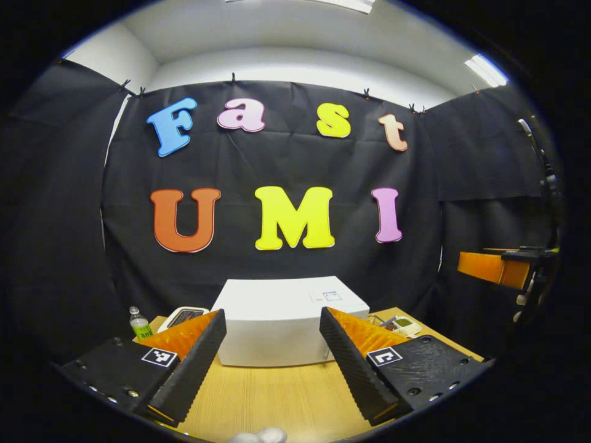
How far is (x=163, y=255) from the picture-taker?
650 mm

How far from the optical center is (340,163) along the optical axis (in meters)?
0.86

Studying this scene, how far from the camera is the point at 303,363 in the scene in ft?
1.36

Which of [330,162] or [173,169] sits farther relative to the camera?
[330,162]

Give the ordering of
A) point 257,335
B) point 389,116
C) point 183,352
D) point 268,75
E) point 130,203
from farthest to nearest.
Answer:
point 389,116, point 268,75, point 130,203, point 257,335, point 183,352

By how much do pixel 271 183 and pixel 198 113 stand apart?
523 mm

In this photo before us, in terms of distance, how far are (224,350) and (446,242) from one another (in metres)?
1.11

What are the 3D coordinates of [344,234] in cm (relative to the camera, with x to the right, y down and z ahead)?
(21.9, 6.3, 85.5)

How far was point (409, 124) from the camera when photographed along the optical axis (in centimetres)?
92.4

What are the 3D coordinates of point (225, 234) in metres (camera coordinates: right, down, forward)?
(-0.278, 0.059, 0.740)

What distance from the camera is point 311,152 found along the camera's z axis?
0.82 m

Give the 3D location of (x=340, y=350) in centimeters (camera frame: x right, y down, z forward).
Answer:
(2.9, 8.5, 9.0)

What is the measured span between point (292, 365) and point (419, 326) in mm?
513

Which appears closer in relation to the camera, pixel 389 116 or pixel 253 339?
pixel 253 339

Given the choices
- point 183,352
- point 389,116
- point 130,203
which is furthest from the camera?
point 389,116

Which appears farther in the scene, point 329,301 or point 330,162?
point 330,162

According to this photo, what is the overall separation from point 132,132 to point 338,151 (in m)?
0.99

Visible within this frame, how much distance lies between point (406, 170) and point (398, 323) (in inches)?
31.61

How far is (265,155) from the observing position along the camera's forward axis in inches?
30.68

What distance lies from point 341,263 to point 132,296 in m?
0.98

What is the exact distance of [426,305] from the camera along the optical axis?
0.84 metres

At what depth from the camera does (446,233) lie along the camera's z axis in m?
0.83

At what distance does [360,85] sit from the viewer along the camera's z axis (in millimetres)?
887
